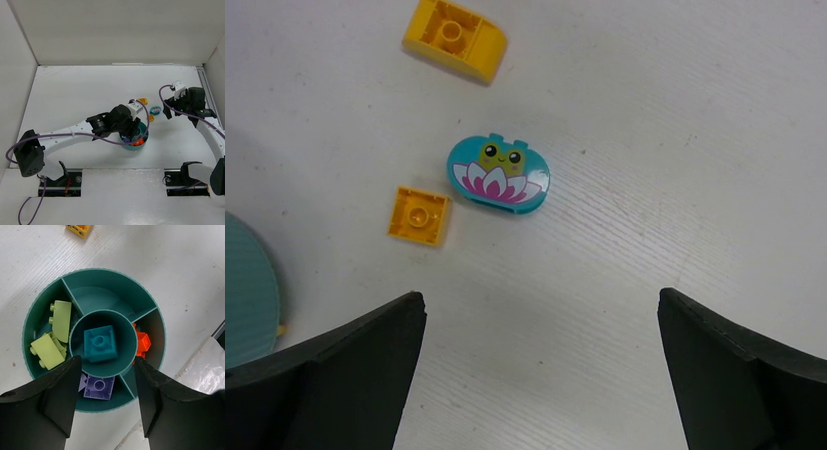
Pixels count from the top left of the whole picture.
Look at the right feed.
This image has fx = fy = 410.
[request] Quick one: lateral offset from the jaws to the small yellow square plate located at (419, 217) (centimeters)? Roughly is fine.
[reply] Left by 8 cm.
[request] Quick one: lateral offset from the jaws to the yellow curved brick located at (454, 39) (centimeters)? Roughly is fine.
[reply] Left by 6 cm.
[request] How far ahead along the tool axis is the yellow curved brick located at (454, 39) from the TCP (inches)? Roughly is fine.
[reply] ~7 in.
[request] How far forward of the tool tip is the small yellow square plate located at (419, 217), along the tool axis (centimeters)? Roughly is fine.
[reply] ~10 cm.
